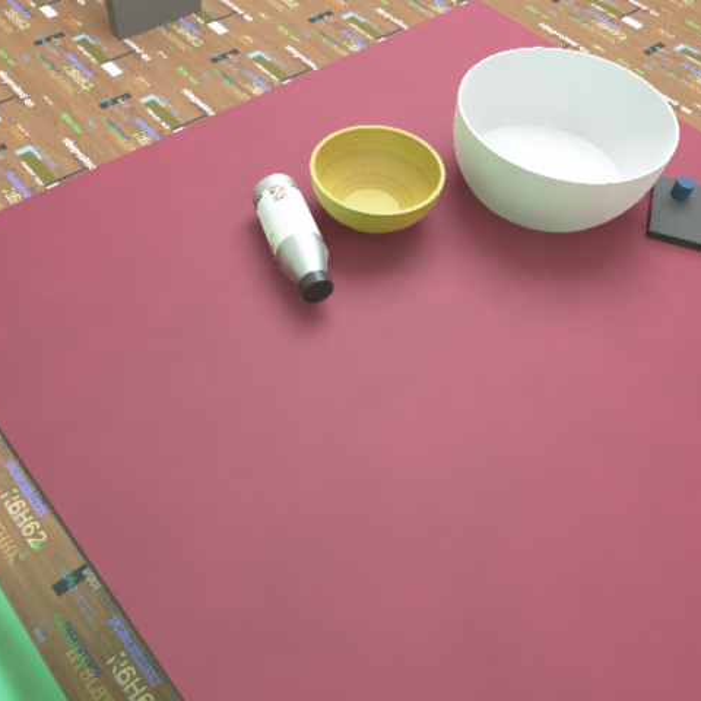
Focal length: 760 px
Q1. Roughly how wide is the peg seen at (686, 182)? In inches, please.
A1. 0.8

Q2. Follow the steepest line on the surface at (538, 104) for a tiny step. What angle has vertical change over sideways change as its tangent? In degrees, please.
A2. 66

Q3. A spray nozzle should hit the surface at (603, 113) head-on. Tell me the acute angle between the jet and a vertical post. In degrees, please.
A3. 72

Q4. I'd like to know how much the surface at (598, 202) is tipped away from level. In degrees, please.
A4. 85

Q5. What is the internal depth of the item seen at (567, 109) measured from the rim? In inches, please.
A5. 3.3

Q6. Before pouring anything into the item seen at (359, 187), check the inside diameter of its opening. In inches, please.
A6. 4.9

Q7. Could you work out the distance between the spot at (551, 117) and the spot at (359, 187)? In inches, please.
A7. 10.0

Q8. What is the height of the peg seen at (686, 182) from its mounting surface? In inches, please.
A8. 0.7

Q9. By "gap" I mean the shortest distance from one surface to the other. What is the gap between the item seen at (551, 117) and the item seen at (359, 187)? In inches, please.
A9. 1.1

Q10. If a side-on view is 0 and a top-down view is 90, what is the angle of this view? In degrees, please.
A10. 53

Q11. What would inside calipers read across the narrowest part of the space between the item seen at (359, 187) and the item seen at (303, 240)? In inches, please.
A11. 0.5

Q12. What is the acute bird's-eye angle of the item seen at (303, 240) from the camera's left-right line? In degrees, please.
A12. 70

